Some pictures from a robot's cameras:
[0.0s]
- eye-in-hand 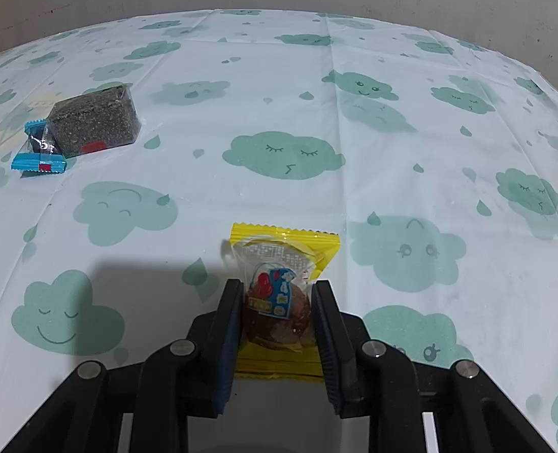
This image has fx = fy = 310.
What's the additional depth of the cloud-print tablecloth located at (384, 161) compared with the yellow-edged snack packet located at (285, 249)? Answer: About 7.2 centimeters
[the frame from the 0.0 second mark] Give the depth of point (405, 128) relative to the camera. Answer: About 21.0 centimeters
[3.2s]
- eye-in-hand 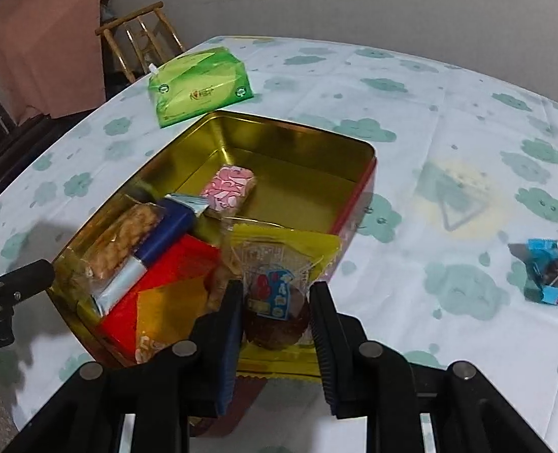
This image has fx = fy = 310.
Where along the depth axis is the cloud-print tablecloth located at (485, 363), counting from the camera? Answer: About 16.0 centimeters
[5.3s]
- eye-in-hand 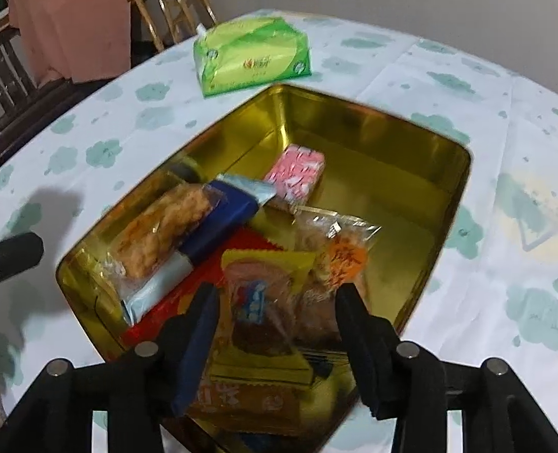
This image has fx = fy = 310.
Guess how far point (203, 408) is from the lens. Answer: About 12.2 centimeters
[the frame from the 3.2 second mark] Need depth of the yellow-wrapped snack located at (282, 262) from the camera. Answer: About 11.2 centimeters
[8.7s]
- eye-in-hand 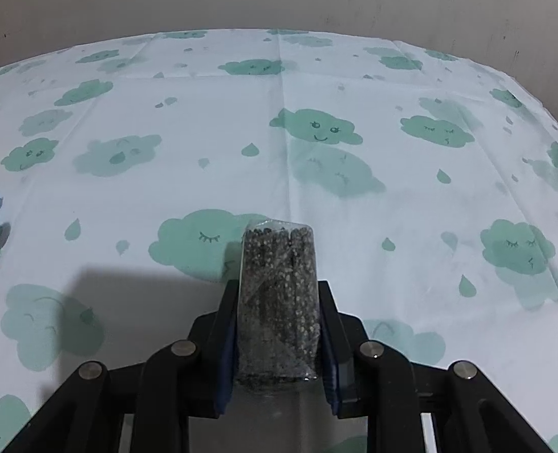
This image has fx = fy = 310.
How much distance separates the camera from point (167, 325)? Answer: About 12.6 centimeters
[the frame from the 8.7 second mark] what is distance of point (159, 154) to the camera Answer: About 19.4 centimeters
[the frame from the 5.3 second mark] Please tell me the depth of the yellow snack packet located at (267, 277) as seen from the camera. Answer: About 12.6 centimeters
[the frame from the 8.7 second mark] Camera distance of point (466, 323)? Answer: About 13.0 centimeters
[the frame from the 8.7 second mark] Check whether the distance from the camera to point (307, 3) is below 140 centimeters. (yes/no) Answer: Yes
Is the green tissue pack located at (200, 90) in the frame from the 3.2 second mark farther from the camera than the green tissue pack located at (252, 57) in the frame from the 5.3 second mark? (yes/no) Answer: Yes
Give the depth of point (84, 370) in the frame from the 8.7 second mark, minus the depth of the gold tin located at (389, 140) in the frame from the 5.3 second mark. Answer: -16.3 centimeters
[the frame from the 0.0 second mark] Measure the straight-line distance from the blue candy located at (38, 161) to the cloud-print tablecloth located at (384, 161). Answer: About 23.4 centimeters
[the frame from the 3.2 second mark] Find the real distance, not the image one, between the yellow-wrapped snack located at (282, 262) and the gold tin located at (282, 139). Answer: About 19.2 centimeters
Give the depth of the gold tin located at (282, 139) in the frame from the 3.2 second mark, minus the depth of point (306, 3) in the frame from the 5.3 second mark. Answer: -81.2 centimeters
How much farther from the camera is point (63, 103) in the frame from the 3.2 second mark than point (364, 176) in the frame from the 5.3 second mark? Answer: 131.1 centimeters
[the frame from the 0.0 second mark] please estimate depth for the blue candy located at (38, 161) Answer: About 16.6 centimeters
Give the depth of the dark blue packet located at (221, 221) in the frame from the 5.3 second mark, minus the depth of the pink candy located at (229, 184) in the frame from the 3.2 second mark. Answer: -6.6 centimeters
